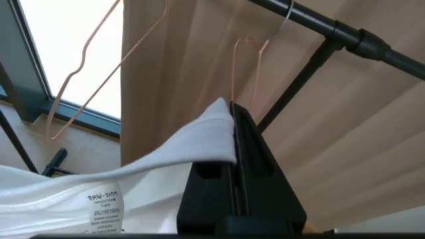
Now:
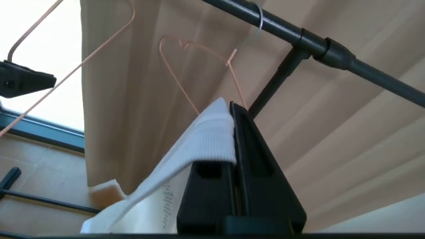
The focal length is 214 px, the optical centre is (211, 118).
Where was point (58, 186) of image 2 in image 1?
[97, 167]
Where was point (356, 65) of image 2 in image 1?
[391, 55]
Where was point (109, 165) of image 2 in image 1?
[142, 150]
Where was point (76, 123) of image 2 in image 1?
[113, 111]
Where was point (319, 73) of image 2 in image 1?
[352, 64]
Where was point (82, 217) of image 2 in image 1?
hidden
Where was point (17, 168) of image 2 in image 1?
[64, 149]
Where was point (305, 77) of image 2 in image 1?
[337, 68]
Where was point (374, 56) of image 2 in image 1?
[414, 46]
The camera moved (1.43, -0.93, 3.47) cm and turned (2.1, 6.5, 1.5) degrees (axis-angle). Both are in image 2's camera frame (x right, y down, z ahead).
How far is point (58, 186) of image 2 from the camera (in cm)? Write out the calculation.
Same point in image 1: (97, 167)
Lens distortion: small
Corrected for the turn = (97, 167) rotated by (-2.1, -6.5, -1.5) degrees = (64, 183)
Parallax in x = 64 - 58 = 6 px, too small to triangulate
Depth ≈ 110.4 cm
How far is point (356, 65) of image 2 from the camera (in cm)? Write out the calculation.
Same point in image 1: (391, 55)
Lens distortion: small
Corrected for the turn = (391, 55) rotated by (-2.1, -6.5, -1.5) degrees = (350, 64)
Parallax in x = 350 - 356 = -6 px, too small to triangulate
Depth ≈ 28.5 cm
